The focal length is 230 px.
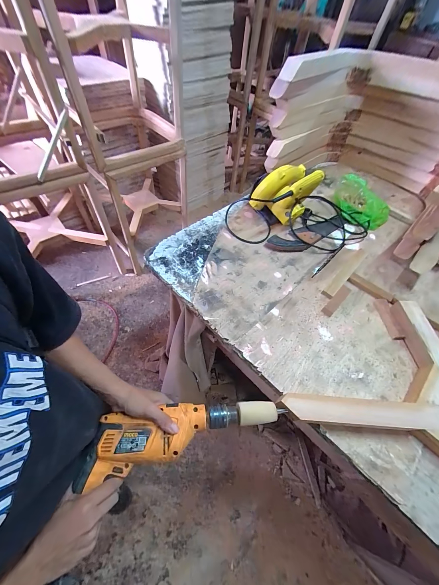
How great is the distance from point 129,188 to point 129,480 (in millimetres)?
1947

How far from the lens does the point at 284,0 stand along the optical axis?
1630 mm

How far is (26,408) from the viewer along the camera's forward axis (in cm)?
19.8

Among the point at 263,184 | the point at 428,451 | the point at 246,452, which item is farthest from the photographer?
the point at 246,452

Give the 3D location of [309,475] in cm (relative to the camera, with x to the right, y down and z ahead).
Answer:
(39.9, 82.4, 99.6)

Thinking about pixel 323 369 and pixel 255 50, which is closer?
pixel 323 369

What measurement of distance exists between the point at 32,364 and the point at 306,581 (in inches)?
49.30

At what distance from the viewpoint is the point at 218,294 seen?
0.609 meters

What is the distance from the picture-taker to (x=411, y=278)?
28.53 inches

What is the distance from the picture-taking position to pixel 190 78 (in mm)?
1461

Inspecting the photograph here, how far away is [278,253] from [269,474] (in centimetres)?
97.0

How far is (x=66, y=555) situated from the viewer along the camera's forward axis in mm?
275

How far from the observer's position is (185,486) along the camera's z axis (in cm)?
93.1

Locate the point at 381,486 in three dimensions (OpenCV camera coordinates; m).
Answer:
(0.285, 0.344, 0.396)

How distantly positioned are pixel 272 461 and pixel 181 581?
0.525 metres

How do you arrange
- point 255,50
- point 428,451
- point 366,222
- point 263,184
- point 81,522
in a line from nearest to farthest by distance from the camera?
point 81,522 → point 428,451 → point 263,184 → point 366,222 → point 255,50

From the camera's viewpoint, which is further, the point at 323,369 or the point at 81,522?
the point at 323,369

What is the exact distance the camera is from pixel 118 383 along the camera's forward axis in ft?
1.245

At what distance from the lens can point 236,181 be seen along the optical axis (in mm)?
2222

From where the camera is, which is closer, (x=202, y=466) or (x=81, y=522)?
(x=81, y=522)

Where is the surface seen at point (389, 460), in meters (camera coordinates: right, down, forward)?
(0.316, 0.316, 0.420)

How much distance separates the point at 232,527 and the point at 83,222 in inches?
78.92

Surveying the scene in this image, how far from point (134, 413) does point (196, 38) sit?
190.5 cm
